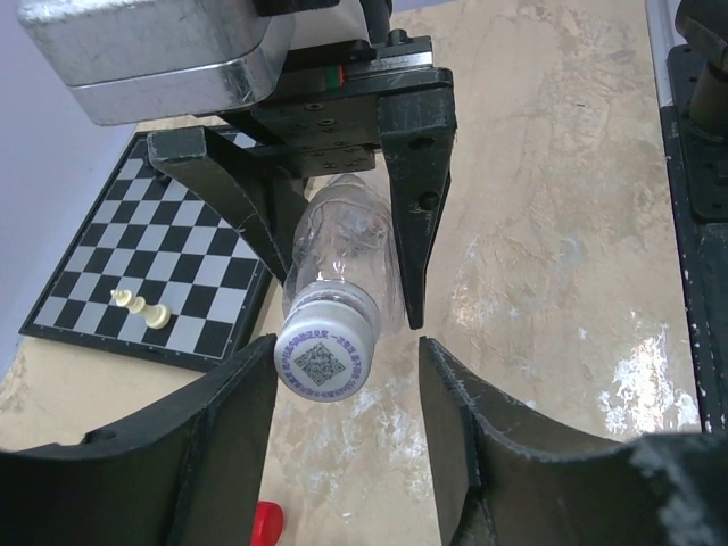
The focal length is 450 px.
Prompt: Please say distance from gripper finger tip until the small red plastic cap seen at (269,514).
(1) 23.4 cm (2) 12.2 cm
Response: (1) 23.4 cm

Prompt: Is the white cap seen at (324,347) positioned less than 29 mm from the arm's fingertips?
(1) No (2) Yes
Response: (2) Yes

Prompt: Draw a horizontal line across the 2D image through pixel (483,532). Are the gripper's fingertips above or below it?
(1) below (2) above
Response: (2) above

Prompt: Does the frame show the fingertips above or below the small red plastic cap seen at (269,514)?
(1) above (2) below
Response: (1) above

